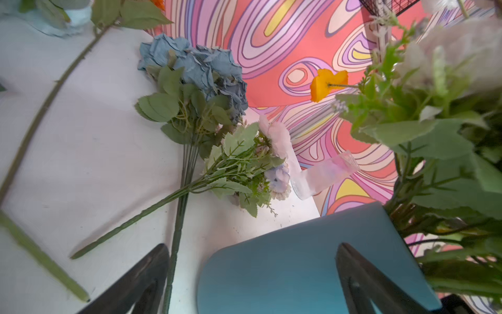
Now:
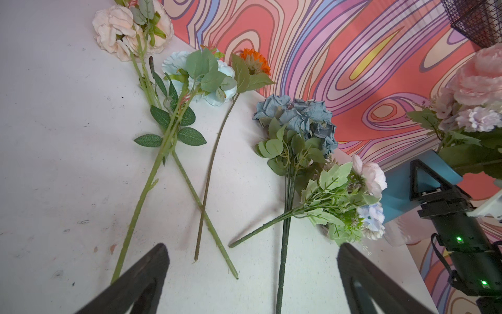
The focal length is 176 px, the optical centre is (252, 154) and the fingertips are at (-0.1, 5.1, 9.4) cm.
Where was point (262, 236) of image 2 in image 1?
[144, 225]
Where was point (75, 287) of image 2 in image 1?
out of view
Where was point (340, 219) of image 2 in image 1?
[247, 187]
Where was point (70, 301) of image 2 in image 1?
out of view
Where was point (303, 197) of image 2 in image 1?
[205, 167]
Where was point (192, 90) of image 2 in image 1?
out of view
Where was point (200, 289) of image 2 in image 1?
out of view
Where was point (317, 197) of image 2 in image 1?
[221, 166]
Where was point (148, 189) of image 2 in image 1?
out of view
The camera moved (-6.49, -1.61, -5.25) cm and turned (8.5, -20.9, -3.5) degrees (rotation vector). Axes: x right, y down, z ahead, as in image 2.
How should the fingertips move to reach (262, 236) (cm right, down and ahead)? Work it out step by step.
Same point in image 1: (144, 225)
Lens distortion: small
With the camera's turn undone = (144, 225) rotated by (-8.5, 20.9, 3.5) degrees = (211, 240)
Shift in x = 211 − 262 = -51 px
Pixels from centre = 211 − 252 = -41 px
Depth = (focal length × move right − pixels from centre × move ahead) ÷ shift = (176 × (-6.49) − (-41) × (-5.25)) ÷ (-51) = (-1142.24 − 215.25) ÷ (-51) = -1357.49 ÷ (-51) = 26.6 cm
Right of the camera ≈ 1.5 cm
Down from the camera ≈ 11.6 cm
Offset = (right, down, depth) − fingertips = (1.5, 11.6, 26.6) − (-0.1, 5.1, 9.4) = (1.6, 6.5, 17.2) cm
Would closing now pinch that exact spot? no
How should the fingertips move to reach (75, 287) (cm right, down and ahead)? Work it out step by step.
Same point in image 1: out of view, so can't triangulate
Depth by eye ≈ 14.1 cm
Right of the camera ≈ -14.3 cm
Down from the camera ≈ 10.0 cm
Offset = (right, down, depth) − fingertips = (-14.3, 10.0, 14.1) − (-0.1, 5.1, 9.4) = (-14.2, 4.9, 4.7) cm
Would closing now pinch that exact spot? no
